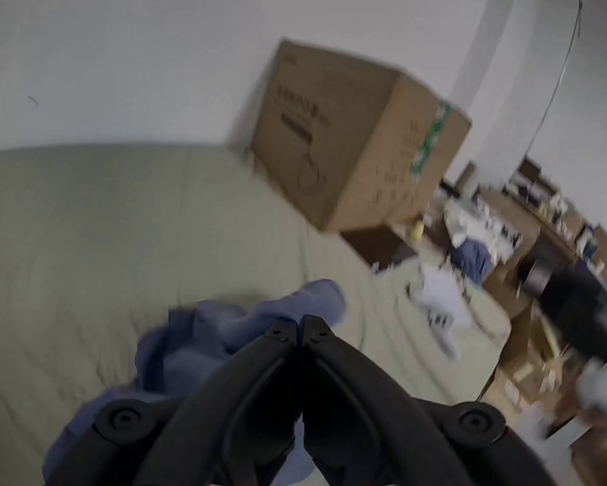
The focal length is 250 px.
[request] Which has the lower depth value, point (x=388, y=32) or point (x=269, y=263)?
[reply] Point (x=269, y=263).
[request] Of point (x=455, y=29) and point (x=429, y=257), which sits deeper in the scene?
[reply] Point (x=455, y=29).
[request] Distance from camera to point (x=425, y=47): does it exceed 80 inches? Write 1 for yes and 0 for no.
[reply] 0
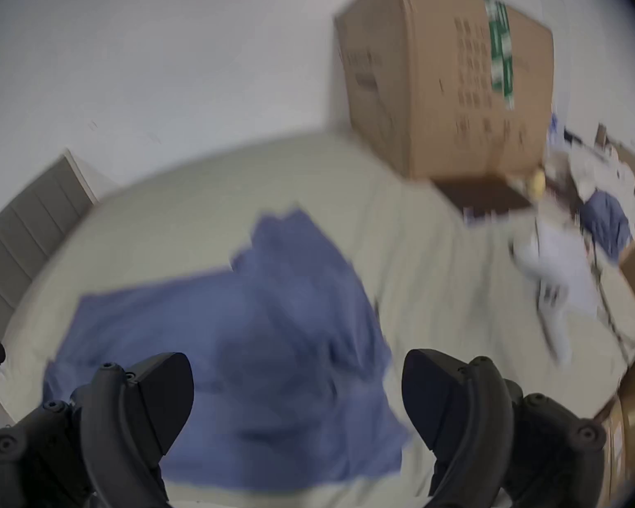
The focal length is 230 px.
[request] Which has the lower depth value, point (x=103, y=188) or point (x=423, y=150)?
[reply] Point (x=423, y=150).
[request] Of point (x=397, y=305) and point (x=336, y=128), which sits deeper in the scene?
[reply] Point (x=336, y=128).
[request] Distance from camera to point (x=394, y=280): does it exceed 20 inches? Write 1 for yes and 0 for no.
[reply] 0
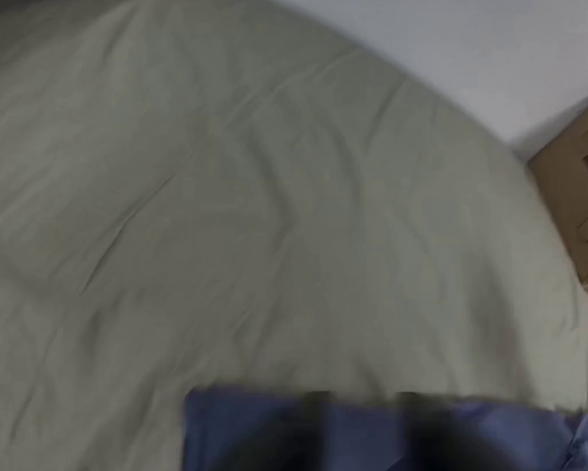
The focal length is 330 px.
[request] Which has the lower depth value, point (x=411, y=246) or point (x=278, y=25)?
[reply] Point (x=411, y=246).
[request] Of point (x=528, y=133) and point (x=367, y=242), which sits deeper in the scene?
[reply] Point (x=528, y=133).
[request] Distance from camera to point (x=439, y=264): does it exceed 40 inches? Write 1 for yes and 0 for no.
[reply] 0
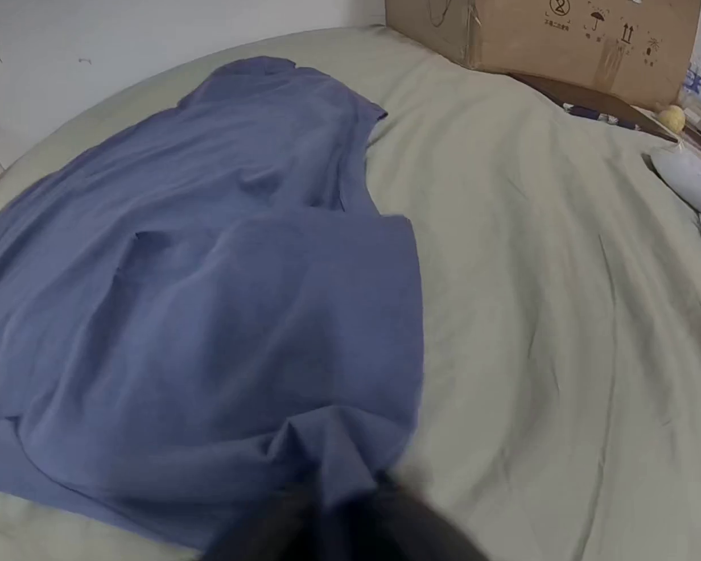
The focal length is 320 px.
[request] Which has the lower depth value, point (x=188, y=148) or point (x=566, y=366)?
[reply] Point (x=566, y=366).
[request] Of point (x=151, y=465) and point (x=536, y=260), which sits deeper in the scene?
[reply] Point (x=536, y=260).
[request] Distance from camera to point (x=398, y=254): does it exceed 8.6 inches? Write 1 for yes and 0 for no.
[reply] 0
